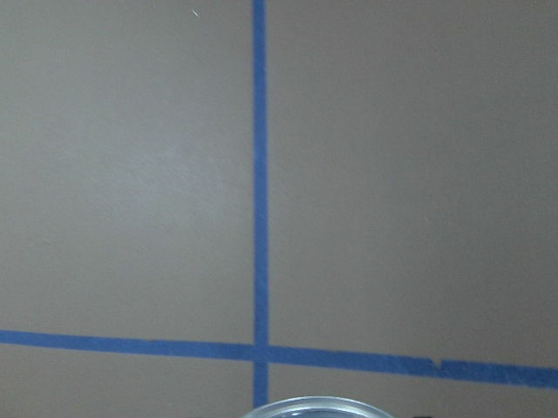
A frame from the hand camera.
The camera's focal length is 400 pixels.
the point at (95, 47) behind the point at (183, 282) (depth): 0.070 m
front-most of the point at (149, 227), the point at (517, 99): the point at (517, 99)
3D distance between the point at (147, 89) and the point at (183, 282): 0.161 m
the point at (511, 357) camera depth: 0.215 m
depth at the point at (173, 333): 0.283 m
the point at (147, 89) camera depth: 0.329 m
